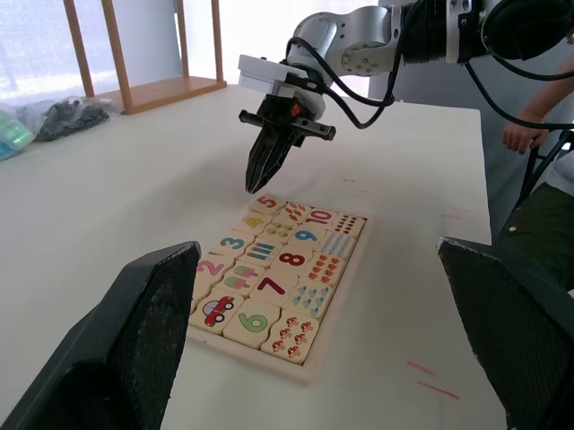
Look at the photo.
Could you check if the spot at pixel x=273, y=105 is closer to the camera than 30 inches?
Yes
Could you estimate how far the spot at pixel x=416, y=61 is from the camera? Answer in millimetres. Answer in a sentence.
Looking through the camera, the spot at pixel x=416, y=61 is about 345 millimetres away.
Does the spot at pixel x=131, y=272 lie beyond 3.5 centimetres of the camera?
Yes
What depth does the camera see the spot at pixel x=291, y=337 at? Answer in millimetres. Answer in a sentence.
Relative to the camera, the spot at pixel x=291, y=337 sits at a depth of 224 millimetres.
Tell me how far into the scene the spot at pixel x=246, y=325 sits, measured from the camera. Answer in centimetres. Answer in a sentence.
From the lens, the spot at pixel x=246, y=325 is about 23.1 centimetres away.
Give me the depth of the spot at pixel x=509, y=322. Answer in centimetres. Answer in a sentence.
Along the camera's viewing axis, the spot at pixel x=509, y=322 is 7.1 centimetres out.
